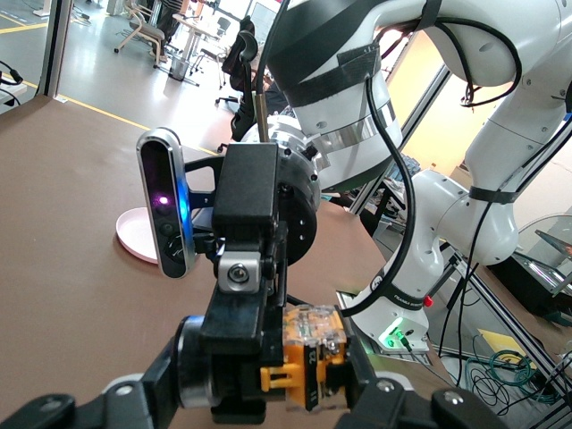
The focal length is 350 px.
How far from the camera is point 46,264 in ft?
1.981

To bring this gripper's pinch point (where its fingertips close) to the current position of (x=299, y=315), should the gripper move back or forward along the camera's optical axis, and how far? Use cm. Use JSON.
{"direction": "back", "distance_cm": 2.2}

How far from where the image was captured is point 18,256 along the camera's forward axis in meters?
0.592

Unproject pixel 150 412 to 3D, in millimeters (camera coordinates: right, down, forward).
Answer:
(-43, 61, 108)

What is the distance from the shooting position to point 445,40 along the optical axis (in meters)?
0.410

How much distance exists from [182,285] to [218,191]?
1.934 feet

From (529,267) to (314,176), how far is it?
184.7 cm

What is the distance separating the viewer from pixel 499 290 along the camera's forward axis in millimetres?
1637

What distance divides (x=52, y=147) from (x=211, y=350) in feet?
3.360

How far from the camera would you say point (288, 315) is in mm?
142

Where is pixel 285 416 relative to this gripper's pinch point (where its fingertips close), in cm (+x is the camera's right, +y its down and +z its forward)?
(0.5, 26.6, 40.5)

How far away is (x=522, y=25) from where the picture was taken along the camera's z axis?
39.4 cm

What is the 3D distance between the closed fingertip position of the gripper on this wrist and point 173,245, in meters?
0.095

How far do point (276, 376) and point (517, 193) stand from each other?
0.664 meters

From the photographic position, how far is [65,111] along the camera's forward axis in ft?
3.686

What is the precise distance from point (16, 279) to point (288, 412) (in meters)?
0.494

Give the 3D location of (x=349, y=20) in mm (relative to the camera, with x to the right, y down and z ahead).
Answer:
(55, -177, 307)

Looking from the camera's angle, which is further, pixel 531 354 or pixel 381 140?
pixel 531 354

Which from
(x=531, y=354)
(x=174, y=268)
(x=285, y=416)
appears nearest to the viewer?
(x=174, y=268)

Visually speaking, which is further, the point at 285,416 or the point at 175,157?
the point at 285,416

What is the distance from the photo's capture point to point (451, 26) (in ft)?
1.294

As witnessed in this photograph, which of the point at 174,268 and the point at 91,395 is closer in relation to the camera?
the point at 174,268

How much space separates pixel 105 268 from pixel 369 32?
1.985 ft

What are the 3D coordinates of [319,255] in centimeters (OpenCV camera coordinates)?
(9.7, 11.6, 109.5)

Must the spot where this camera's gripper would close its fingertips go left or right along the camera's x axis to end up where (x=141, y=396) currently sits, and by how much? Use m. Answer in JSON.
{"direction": "left", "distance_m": 0.036}

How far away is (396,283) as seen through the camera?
81.1 centimetres

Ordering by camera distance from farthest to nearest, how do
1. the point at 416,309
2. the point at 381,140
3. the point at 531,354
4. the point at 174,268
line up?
the point at 531,354
the point at 416,309
the point at 381,140
the point at 174,268
